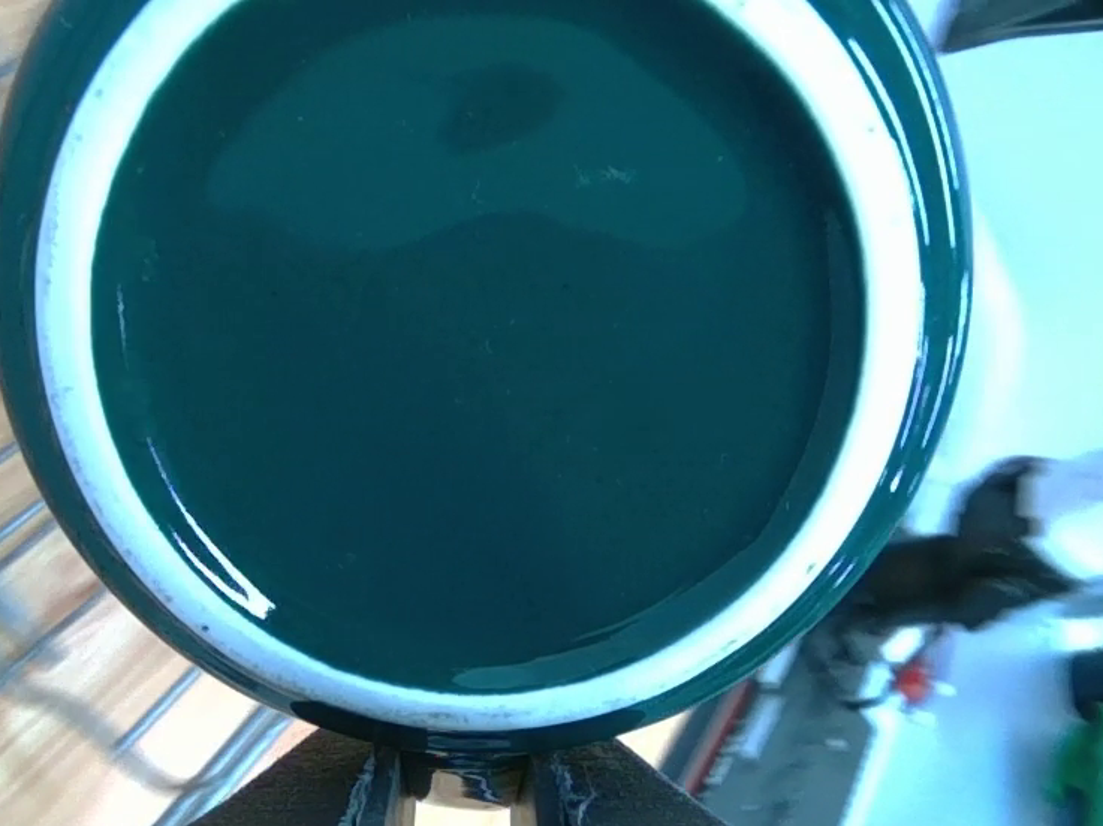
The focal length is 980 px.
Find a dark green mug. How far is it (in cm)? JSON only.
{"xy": [467, 338], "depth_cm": 8.7}
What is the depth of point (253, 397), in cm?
8.9
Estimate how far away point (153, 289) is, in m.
0.086
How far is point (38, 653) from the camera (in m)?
0.343
